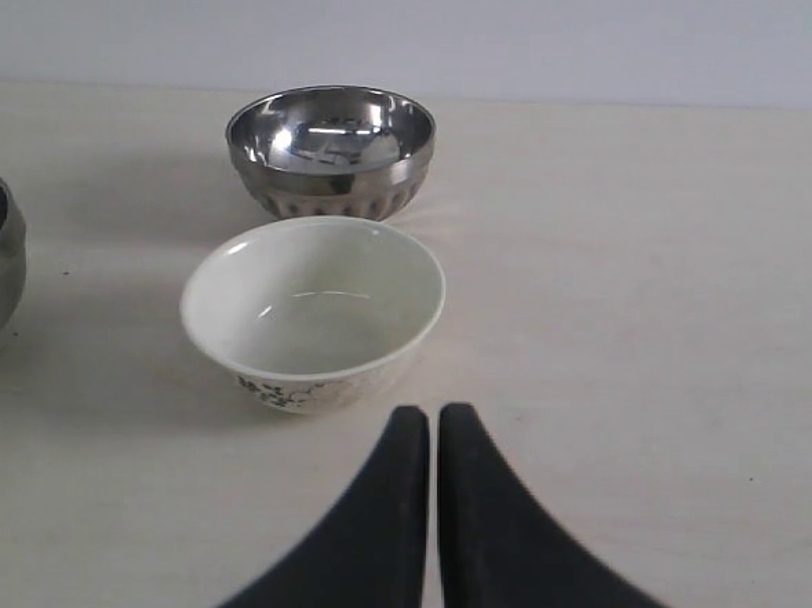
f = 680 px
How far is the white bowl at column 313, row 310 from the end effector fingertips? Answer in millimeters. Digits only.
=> 281
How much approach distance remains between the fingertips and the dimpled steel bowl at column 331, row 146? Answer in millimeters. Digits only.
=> 391
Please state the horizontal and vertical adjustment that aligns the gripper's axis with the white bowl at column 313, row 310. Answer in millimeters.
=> left by 69, down by 87
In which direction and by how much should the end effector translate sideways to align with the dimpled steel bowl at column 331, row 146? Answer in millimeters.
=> left by 73
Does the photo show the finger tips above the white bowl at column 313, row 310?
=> no
